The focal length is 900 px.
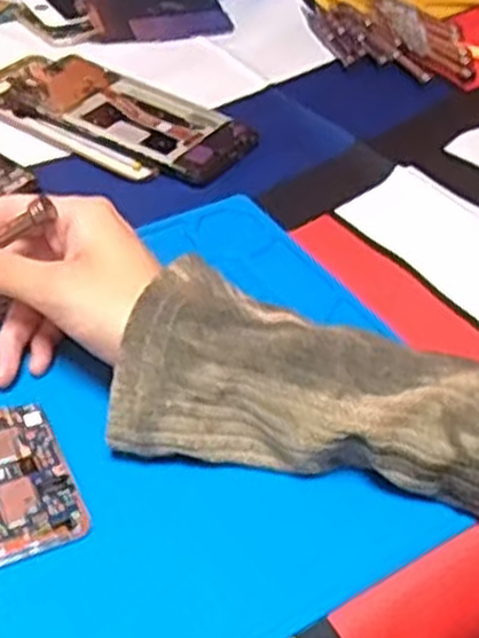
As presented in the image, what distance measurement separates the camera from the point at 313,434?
350mm

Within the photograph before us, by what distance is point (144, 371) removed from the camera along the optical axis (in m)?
0.351

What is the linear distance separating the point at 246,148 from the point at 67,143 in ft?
0.357

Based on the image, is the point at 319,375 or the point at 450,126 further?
the point at 450,126

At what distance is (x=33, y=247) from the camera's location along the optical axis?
0.399 meters

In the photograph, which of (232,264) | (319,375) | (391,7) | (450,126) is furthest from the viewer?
(391,7)

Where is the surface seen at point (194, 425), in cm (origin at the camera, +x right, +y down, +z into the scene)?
(-1.8, 4.2, 36.0)

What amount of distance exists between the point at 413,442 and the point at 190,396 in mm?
87

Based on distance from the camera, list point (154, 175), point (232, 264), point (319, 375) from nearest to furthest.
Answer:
point (319, 375), point (232, 264), point (154, 175)

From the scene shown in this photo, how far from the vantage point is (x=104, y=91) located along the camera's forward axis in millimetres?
576

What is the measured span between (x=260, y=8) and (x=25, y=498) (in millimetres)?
478

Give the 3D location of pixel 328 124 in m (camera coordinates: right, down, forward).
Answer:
(0.057, -0.126, 0.579)

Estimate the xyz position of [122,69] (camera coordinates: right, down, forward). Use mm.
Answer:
(-79, -168, 600)

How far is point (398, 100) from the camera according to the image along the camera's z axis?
609 mm

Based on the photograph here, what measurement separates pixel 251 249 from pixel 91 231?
0.394 feet

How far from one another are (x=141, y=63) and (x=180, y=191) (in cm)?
14.4

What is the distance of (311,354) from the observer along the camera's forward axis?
34.9 centimetres

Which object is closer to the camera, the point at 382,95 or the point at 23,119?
the point at 23,119

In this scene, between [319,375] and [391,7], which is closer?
[319,375]

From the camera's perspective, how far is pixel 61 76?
576 millimetres

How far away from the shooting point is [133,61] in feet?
2.037

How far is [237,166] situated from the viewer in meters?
0.537

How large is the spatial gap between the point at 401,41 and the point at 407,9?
60 millimetres
